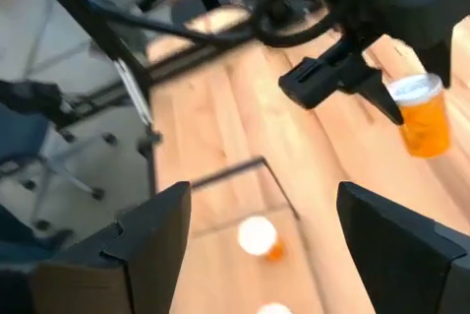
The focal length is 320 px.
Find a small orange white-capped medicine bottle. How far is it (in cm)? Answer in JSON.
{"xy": [415, 91], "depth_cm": 26.2}
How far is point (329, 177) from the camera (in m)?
0.508
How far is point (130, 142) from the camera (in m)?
1.895
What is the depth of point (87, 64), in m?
2.615
